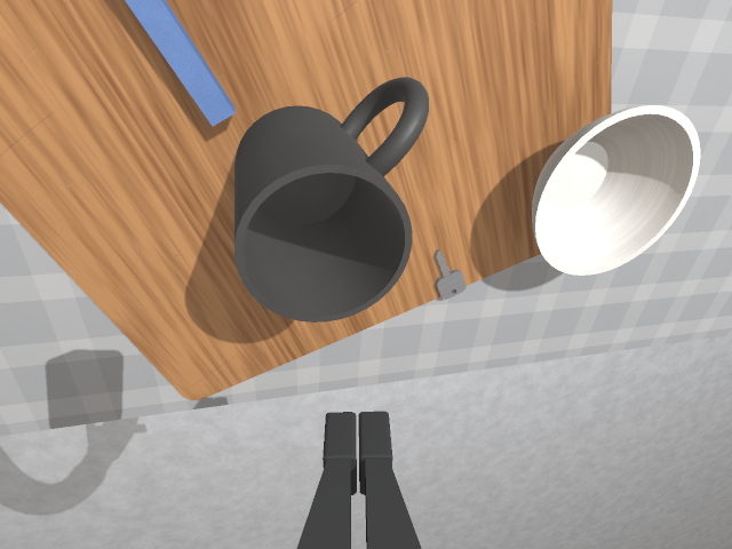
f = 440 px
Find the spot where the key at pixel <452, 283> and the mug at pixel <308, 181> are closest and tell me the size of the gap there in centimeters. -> 7
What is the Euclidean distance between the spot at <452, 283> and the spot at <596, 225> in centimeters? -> 10
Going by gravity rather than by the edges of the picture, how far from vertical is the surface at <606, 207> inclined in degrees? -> 40
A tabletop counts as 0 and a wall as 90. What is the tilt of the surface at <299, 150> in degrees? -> 90
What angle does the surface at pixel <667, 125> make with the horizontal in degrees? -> 68
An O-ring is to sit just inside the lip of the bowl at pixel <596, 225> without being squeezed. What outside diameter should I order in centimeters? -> 10
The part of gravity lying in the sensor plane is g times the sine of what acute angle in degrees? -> 36
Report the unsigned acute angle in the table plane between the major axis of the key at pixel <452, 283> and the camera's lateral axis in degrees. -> 67
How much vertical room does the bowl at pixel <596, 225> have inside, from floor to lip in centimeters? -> 4
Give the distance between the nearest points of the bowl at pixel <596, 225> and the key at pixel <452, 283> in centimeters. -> 6
